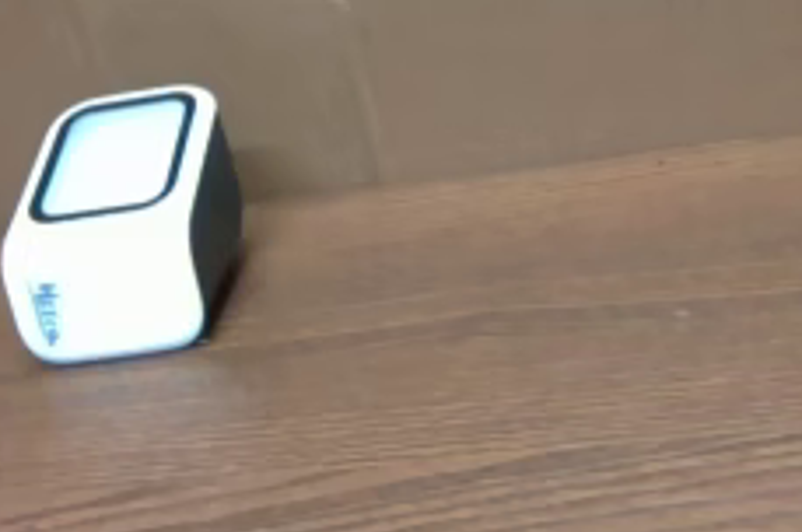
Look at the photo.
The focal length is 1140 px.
**Width of the white barcode scanner seen at (120,243) please. In m, please. Digits only.**
0.109

